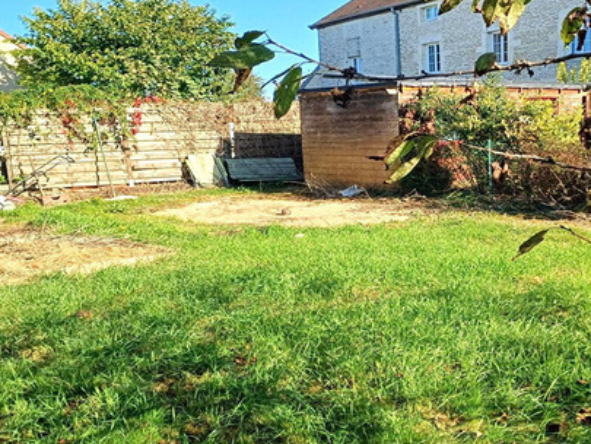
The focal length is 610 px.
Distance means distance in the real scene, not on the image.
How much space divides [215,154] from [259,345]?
531 inches

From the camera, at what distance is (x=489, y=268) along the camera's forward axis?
217 inches

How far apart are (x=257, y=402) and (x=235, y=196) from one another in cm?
1132

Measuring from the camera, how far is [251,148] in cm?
1752

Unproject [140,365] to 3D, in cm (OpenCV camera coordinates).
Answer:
(-88, 83, 368)

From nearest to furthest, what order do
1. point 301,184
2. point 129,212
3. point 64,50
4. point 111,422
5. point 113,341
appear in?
point 111,422
point 113,341
point 129,212
point 301,184
point 64,50

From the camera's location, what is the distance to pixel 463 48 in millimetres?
22757

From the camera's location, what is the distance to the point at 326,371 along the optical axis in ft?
11.0

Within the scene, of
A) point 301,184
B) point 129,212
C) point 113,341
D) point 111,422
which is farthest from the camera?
point 301,184

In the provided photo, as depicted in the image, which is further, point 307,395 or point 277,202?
point 277,202

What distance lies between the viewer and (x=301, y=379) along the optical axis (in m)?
3.32

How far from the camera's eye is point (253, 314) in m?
4.44

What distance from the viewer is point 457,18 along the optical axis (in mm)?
22444

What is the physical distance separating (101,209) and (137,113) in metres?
4.39

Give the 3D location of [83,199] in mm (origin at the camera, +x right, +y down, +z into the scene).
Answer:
(-4622, -502, 14174)

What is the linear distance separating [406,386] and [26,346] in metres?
2.55

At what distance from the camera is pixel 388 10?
978 inches

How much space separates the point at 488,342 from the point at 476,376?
1.59 feet

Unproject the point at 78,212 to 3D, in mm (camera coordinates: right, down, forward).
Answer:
(-3884, -173, 11599)

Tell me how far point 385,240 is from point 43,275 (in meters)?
3.76

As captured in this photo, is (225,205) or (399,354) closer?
(399,354)

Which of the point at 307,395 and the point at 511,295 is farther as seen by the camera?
the point at 511,295

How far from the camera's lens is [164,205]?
1287cm
